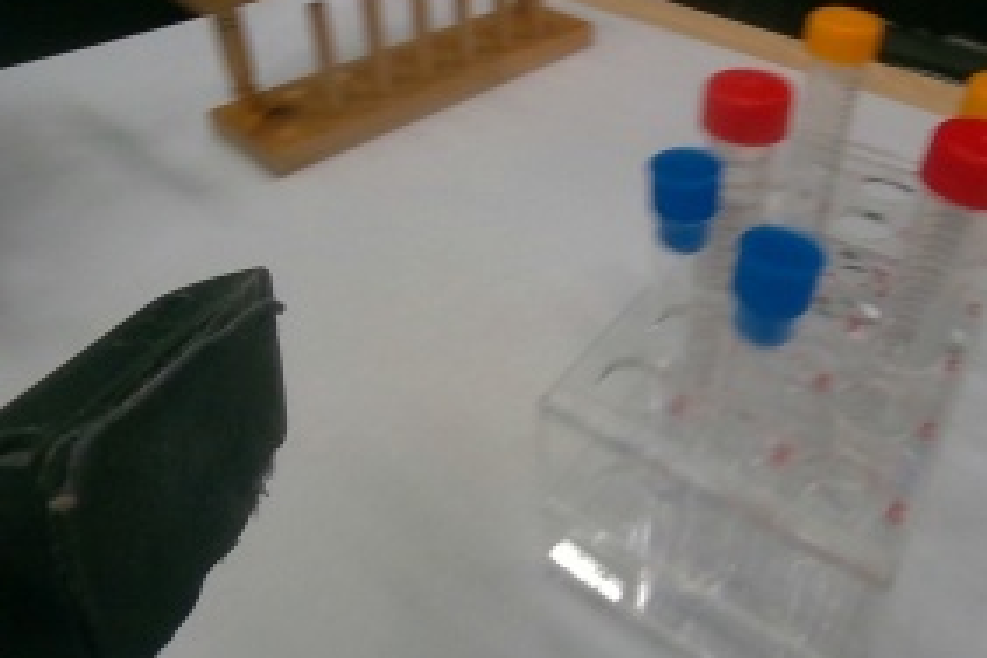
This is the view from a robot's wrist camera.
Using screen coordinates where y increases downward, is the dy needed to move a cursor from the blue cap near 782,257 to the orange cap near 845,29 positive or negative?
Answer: Negative.
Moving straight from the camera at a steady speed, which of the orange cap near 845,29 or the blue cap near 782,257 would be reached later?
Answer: The orange cap.
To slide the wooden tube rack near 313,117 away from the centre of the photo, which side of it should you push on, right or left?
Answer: Right.
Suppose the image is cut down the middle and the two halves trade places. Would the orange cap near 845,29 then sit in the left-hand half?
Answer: Yes.
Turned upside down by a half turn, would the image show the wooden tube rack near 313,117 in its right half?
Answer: Yes.
